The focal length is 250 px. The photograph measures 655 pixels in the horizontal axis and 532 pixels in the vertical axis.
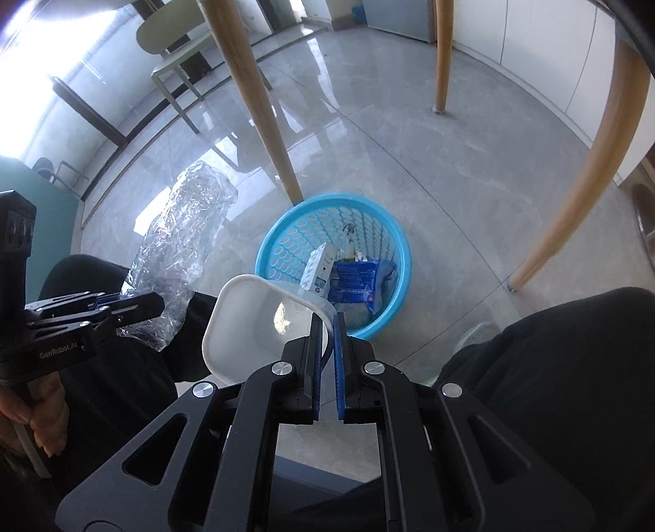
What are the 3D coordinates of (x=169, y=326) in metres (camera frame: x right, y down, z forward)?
(-0.114, 0.049, 0.153)

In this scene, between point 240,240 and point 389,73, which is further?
point 389,73

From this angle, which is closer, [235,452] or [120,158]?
[235,452]

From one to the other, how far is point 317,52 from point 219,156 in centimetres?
85.5

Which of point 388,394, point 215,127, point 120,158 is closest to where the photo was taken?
point 388,394

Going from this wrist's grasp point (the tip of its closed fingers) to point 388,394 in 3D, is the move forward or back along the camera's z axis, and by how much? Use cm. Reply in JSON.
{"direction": "back", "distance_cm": 6.0}

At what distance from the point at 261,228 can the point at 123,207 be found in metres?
1.090

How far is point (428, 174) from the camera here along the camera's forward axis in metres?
0.680

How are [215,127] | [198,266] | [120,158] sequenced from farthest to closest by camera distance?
[120,158] > [215,127] > [198,266]

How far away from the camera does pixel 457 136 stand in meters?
0.695

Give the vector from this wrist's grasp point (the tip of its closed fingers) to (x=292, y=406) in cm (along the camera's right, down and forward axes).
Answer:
(-1.2, 0.9, -6.0)

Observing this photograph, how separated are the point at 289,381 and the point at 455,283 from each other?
1.947ft

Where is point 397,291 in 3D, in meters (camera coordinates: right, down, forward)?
(0.107, 0.049, 0.374)

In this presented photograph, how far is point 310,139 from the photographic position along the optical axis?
84.1 centimetres

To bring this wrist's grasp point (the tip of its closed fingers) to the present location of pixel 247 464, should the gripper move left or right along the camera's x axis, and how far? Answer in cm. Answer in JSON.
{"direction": "left", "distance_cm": 2.0}

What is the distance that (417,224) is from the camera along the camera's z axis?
643 millimetres

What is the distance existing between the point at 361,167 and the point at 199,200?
2.196ft

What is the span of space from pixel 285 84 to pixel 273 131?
852mm

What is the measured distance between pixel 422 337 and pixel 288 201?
1.806 ft

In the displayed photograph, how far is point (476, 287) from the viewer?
55.2 cm

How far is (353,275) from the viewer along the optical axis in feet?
1.554

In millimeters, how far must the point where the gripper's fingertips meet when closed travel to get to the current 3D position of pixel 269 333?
44

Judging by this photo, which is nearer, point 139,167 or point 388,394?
point 388,394

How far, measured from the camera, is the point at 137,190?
1.115 m

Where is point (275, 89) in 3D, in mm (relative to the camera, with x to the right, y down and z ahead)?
(-257, -844, 1029)

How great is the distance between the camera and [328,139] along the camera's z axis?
0.819 metres

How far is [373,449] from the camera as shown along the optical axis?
0.487m
